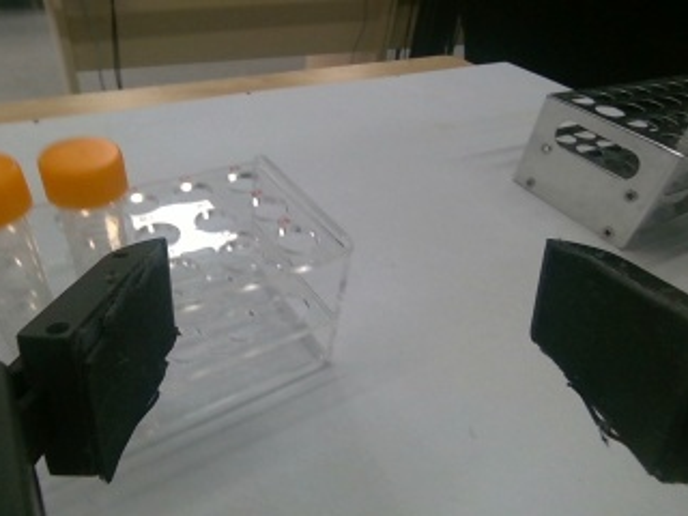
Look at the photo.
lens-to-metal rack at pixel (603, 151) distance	35 cm
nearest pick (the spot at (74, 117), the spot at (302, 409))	the spot at (302, 409)
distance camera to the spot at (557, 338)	10 cm
